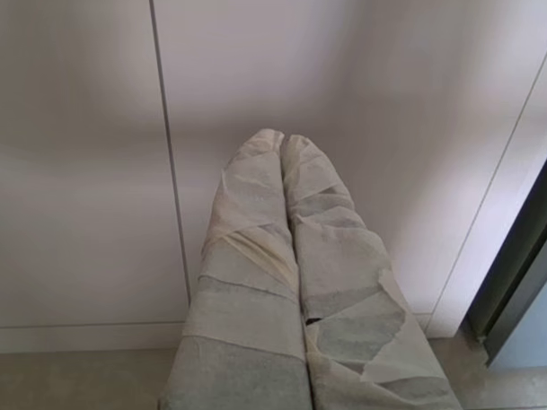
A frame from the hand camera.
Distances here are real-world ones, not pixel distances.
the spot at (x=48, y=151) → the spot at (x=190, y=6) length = 28.8 centimeters
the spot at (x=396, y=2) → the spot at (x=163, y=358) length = 82.2 centimeters
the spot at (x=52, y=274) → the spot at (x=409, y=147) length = 61.2 centimeters
